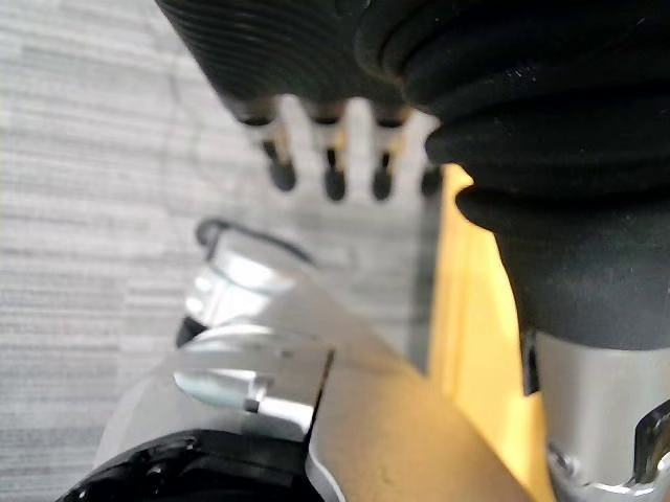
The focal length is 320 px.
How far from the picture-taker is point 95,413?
467mm

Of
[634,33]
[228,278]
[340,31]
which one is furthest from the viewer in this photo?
[228,278]

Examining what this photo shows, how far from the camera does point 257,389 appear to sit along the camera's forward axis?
99 millimetres

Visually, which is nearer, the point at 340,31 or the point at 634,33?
the point at 634,33

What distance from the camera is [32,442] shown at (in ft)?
1.45

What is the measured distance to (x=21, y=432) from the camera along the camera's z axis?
438 mm

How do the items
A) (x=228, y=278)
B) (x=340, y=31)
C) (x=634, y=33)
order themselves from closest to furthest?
(x=634, y=33), (x=340, y=31), (x=228, y=278)

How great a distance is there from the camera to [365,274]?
1.940ft

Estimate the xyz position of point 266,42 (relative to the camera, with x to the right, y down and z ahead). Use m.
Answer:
(-0.017, -0.047, 0.068)

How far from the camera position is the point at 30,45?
0.45 meters

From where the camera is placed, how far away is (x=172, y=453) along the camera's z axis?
8.3 centimetres

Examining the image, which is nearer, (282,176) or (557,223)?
(557,223)

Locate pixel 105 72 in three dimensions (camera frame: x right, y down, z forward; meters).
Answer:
(-0.360, -0.284, 0.476)

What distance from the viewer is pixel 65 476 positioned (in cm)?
45.2

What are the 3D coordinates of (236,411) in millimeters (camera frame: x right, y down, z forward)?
(-32, 45, 95)

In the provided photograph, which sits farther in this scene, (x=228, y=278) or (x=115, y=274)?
(x=115, y=274)

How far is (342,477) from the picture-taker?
0.07 metres

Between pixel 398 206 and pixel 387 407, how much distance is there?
543 mm

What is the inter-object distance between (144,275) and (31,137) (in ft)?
0.81

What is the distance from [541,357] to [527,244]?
2.4cm

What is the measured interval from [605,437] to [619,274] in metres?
0.03

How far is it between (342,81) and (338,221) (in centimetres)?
49.4

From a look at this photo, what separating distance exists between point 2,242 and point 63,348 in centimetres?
17.1
